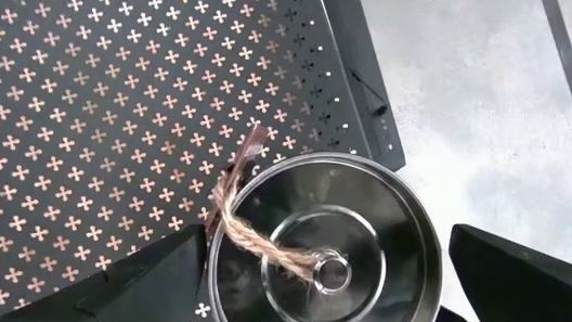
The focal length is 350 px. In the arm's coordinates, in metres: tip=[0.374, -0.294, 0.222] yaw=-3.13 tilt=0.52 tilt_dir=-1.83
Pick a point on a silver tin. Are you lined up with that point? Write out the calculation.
Silver tin: at (322, 269)
Spot straight below the gripper: (329, 235)
Error right in the image ≈ -0.003 m
Error up in the image ≈ -0.011 m
Image right, in the arm's axes = (cos(yaw), sin(yaw)) = (cos(-3.13), sin(-3.13)) = (-1.000, -0.012)
Image up, in the arm's axes = (-sin(yaw), cos(yaw)) = (0.012, -1.000)
Move = error right × image right + error up × image up = -0.003 × (-1.000, -0.012) + (-0.011) × (0.012, -1.000) = (0.003, 0.011) m
Goal = tip + move = (0.374, -0.294) + (0.003, 0.011) = (0.377, -0.283) m
Distance to move = √(0.003² + 0.011²) = 0.011 m
Lined up (within 0.02 m)? 0.011 < 0.02, so yes
